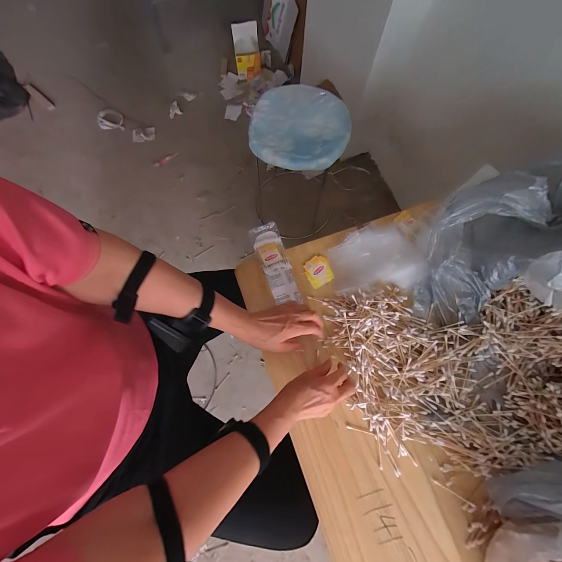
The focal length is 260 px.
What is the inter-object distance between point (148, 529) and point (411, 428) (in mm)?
414

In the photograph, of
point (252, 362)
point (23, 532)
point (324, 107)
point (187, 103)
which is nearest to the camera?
point (23, 532)

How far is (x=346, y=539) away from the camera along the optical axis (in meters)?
0.41

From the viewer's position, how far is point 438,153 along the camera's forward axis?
1019 mm

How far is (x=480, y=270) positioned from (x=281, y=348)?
0.40 meters

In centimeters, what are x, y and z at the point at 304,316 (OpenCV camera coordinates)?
(4.1, 6.2, 45.3)

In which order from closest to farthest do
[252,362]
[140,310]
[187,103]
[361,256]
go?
[140,310]
[361,256]
[252,362]
[187,103]

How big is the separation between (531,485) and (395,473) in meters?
0.18

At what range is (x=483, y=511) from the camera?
42.3 centimetres

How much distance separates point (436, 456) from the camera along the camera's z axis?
447 millimetres

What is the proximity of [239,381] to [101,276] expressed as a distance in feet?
2.41

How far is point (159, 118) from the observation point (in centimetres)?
126.3

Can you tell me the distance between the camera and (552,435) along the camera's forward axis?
0.43m

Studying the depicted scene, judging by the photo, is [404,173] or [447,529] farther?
[404,173]

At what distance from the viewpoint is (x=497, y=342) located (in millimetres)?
480

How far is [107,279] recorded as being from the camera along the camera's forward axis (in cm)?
29.8

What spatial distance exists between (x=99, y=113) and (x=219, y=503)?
1.62 m

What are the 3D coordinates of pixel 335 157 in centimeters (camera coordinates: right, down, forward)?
(15.5, -35.0, 74.3)

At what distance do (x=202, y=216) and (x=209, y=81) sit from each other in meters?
0.85

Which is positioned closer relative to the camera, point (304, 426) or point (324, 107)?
point (304, 426)

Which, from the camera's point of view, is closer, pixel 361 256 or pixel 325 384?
pixel 325 384

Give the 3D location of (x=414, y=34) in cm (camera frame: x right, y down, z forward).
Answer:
(44.6, -82.0, 87.5)

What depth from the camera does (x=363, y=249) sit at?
547mm
